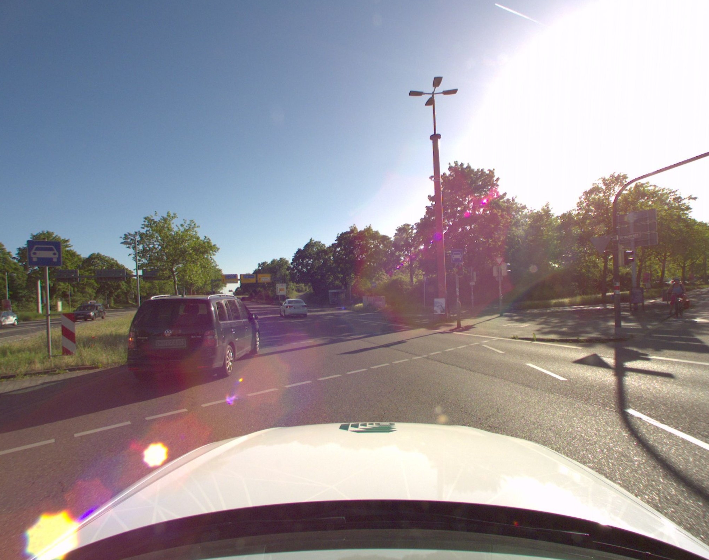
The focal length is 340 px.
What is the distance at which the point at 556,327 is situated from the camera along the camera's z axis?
42.5 ft

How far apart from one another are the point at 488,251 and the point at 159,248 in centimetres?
3178

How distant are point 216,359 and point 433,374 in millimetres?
3946

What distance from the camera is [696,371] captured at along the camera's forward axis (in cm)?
576

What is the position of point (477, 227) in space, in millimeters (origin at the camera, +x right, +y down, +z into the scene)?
(10932, -4527, 30137)

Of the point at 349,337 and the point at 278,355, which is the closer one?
the point at 278,355

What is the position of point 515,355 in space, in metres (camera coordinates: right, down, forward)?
(3.79, 1.76, 7.82)

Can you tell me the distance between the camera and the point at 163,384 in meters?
6.18

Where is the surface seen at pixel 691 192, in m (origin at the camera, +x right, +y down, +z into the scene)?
(39.05, -9.93, 38.81)

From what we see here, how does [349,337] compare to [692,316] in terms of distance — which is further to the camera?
[692,316]

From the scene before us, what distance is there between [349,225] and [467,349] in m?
40.8

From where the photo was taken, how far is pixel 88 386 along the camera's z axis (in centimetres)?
639

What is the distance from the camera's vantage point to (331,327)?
1684cm

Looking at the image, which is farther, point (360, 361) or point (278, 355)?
point (278, 355)

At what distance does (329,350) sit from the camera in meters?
9.54

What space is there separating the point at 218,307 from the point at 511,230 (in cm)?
2986

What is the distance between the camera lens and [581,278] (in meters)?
47.1

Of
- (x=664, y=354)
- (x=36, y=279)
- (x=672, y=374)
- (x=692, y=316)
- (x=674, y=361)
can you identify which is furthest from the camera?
(x=36, y=279)

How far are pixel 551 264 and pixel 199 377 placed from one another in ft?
147

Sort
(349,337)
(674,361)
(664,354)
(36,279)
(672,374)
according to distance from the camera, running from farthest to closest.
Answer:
(36,279) > (349,337) > (664,354) > (674,361) > (672,374)

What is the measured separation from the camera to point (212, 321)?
6.11 metres

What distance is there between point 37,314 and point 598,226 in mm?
71088

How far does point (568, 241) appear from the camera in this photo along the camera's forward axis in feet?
102
